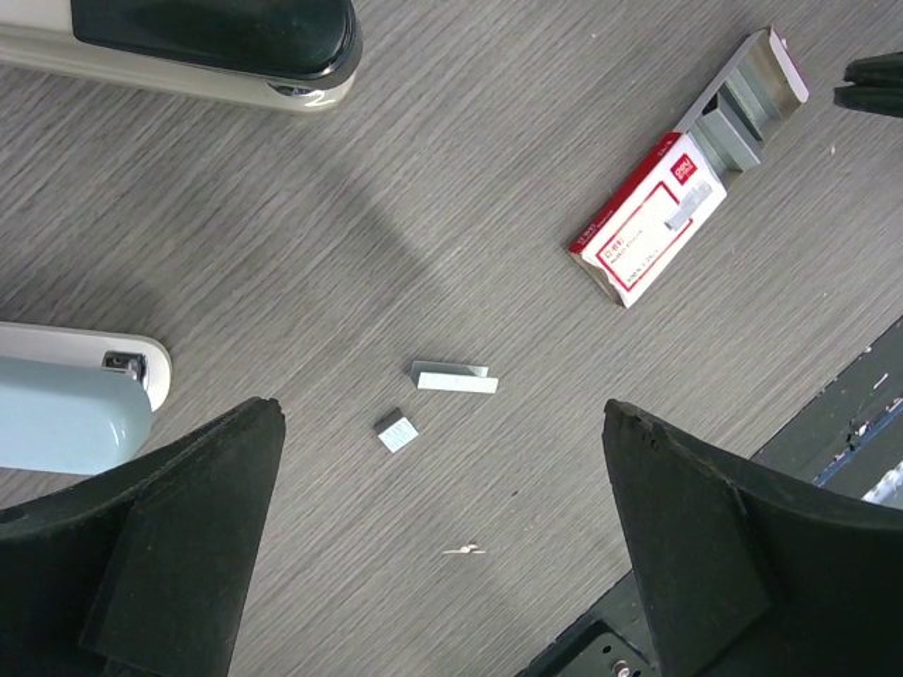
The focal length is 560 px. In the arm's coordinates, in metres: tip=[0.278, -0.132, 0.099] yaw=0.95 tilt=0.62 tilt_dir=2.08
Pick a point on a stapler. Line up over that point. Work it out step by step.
Stapler: pixel (284, 55)
Going straight down, the gripper lands at: (380, 322)
Error right in the image ≈ -0.033 m
Error up in the image ≈ 0.089 m
Image right, in the arm's axes = (cos(yaw), sin(yaw)) = (cos(0.95), sin(0.95)) = (0.582, 0.813)
Image up, in the arm's axes = (-sin(yaw), cos(yaw)) = (-0.813, 0.582)
Move = error right * image right + error up * image up = -0.033 * (0.582, 0.813) + 0.089 * (-0.813, 0.582) = (-0.092, 0.025) m
Goal = tip + move = (0.278, -0.132) + (-0.092, 0.025) = (0.186, -0.107) m
Length of the move = sqrt((-0.092)^2 + 0.025^2) = 0.095 m
Already lined up (within 0.02 m)? 0.095 >= 0.02, so no
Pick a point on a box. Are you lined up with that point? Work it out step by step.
Box: pixel (675, 189)
Going straight down, the gripper lands at: (380, 322)
Error right in the image ≈ 0.126 m
Error up in the image ≈ 0.052 m
Image right, in the arm's axes = (cos(yaw), sin(yaw)) = (cos(0.95), sin(0.95)) = (0.582, 0.813)
Image up, in the arm's axes = (-sin(yaw), cos(yaw)) = (-0.813, 0.582)
Move = error right * image right + error up * image up = 0.126 * (0.582, 0.813) + 0.052 * (-0.813, 0.582) = (0.031, 0.133) m
Goal = tip + move = (0.278, -0.132) + (0.031, 0.133) = (0.309, 0.001) m
Length of the move = sqrt(0.031^2 + 0.133^2) = 0.137 m
Lined up (within 0.02 m)? 0.137 >= 0.02, so no
